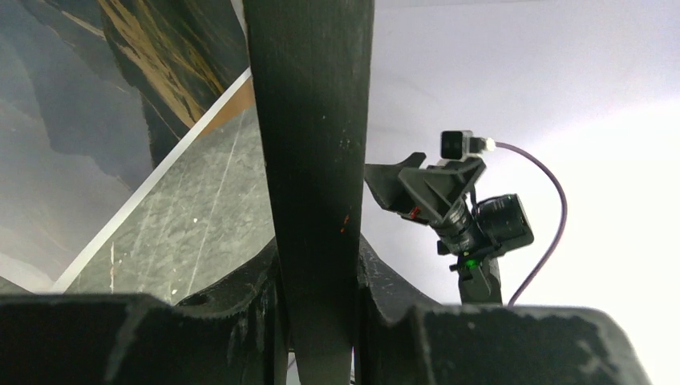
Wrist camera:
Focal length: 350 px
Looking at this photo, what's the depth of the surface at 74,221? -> The depth is 31.3 cm.
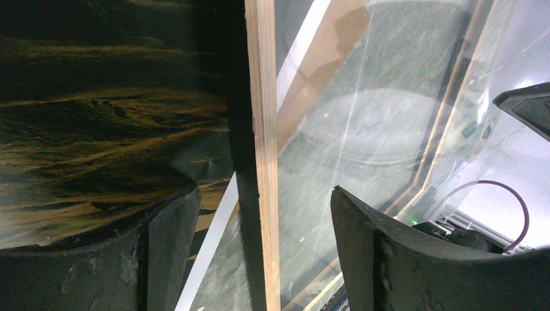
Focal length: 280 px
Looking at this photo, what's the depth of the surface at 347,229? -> The depth is 11.3 cm.
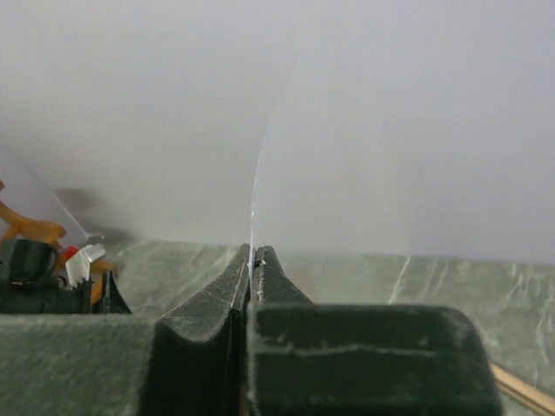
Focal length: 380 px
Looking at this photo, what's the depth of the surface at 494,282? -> The depth is 60.5 cm.
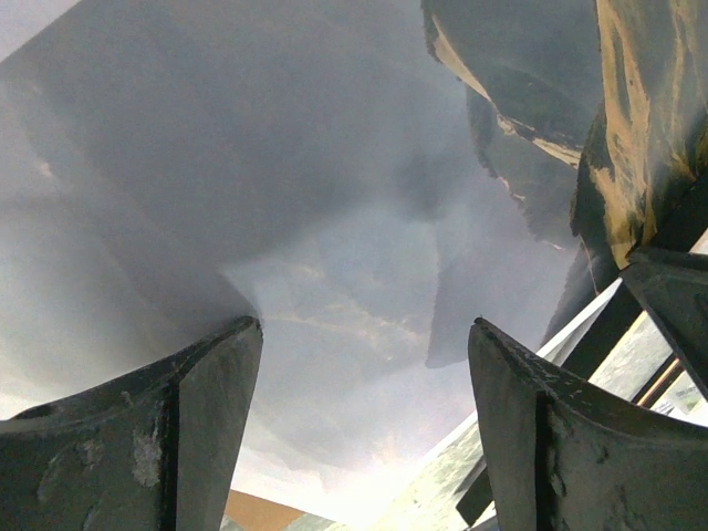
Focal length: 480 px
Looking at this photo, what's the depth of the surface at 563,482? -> The depth is 7.0 cm.
